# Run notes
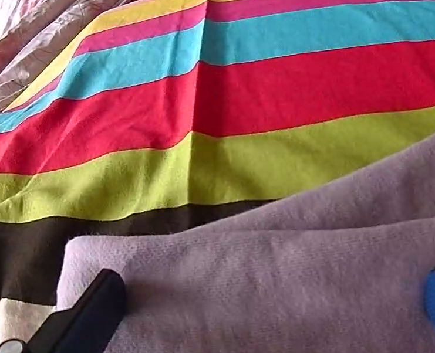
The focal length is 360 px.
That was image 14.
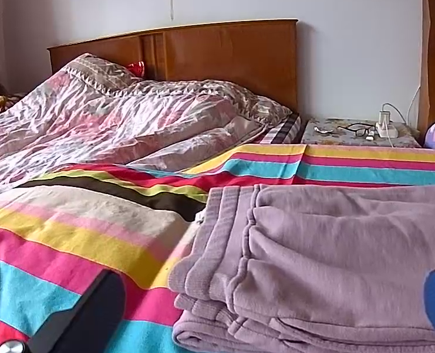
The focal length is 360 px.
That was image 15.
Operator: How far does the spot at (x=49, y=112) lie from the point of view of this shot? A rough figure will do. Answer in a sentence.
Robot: The camera is 63 in from the spot at (x=49, y=112).
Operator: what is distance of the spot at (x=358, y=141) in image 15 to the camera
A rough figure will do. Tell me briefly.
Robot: Around 54 in.
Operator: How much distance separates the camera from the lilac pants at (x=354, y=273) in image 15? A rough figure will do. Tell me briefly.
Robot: Estimated at 10 in.
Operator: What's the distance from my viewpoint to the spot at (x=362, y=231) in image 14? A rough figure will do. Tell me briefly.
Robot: Approximately 4 in.
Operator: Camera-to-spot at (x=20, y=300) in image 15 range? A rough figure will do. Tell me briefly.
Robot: Around 12 in.
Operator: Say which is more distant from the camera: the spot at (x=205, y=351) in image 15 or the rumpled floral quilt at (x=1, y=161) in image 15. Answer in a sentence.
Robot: It would be the rumpled floral quilt at (x=1, y=161) in image 15.
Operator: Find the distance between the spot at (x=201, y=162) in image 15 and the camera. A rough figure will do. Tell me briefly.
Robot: Looks like 46 in.
